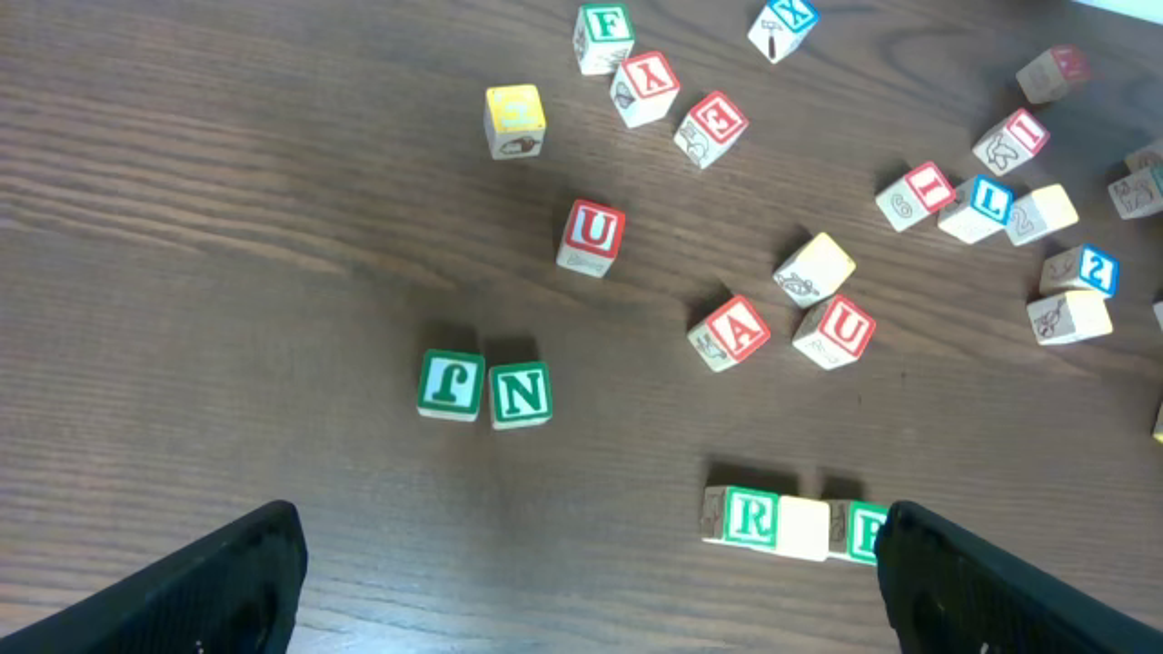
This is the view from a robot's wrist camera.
Can you tell me if the red-lettered cube seen at 733,333 is narrow enough for a gripper that opens to 0.023 meters?
A: No B: Yes
Answer:
A: No
Find the red-lettered cube seen at 733,333 in the image. Is the skewed yellow cube seen at 515,115 to the right or left of it?
A: right B: left
Answer:
B: left
Given a 0.05 meters finger opening, is the skewed yellow cube seen at 515,115 too wide?
A: No B: Yes
Answer:
A: No
in the photo, does the skewed yellow cube seen at 515,115 have to go down or up to get to the red-lettered cube seen at 733,333?
A: down B: up
Answer:
A: down
